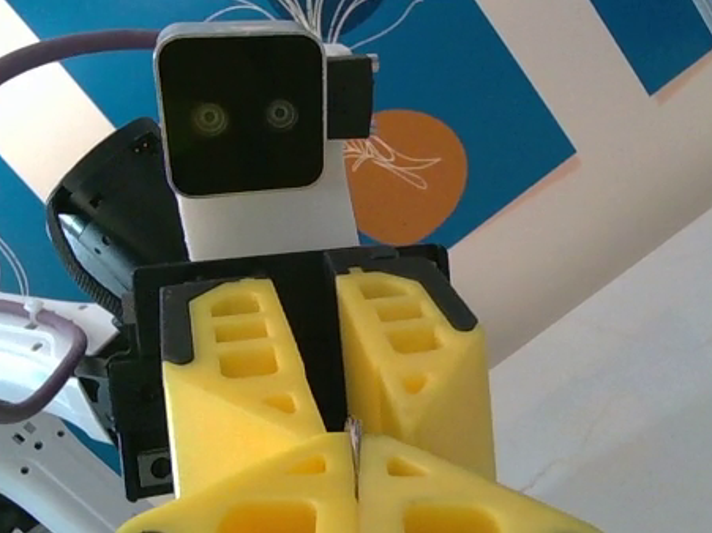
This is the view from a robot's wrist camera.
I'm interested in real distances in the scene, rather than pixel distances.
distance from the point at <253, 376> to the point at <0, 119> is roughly 70.7 centimetres
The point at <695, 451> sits 46.6 centimetres from the camera.
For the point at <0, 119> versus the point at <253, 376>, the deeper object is the point at <0, 119>.
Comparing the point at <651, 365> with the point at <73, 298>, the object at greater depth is the point at <73, 298>.
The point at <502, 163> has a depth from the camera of 74.1 centimetres.
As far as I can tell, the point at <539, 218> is 76.3 centimetres from the camera.
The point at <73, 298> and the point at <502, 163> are 54.2 centimetres apart.
